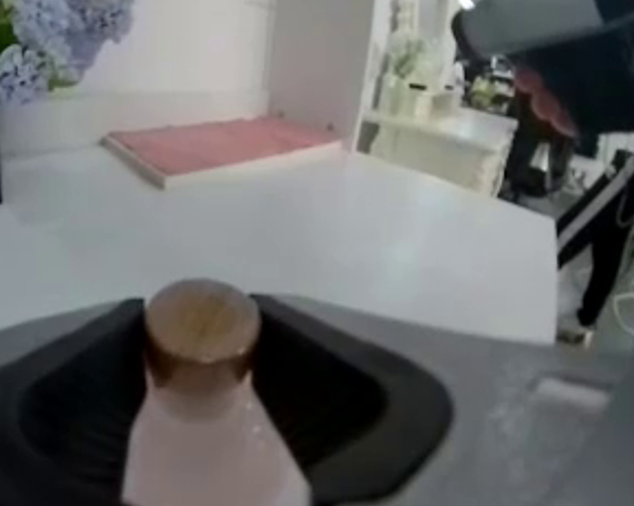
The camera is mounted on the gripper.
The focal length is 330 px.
(1) Tell me the distance from the camera to point (443,95).
A: 150 centimetres
B: 106 centimetres
Solution: A
(2) Tell me the distance from the camera to point (212,144).
A: 99 centimetres
B: 25 centimetres
C: 50 centimetres
Solution: C
(3) Tell me the distance from the camera to point (379,89).
A: 128 centimetres
B: 68 centimetres
Solution: A
(4) Tell me the distance from the camera to point (447,177).
A: 117 centimetres
B: 503 centimetres
C: 242 centimetres
Solution: A
(5) Tell me the distance from the camera to point (12,29).
A: 13 centimetres
B: 6 centimetres
Solution: A
(6) Tell me the distance from the camera to point (214,29).
A: 34 centimetres
B: 53 centimetres
C: 21 centimetres
D: 85 centimetres
Solution: B
(7) Work out how far point (454,258) is from the camera's viewpoint.
A: 26 centimetres
B: 38 centimetres
C: 55 centimetres
D: 17 centimetres
Solution: B
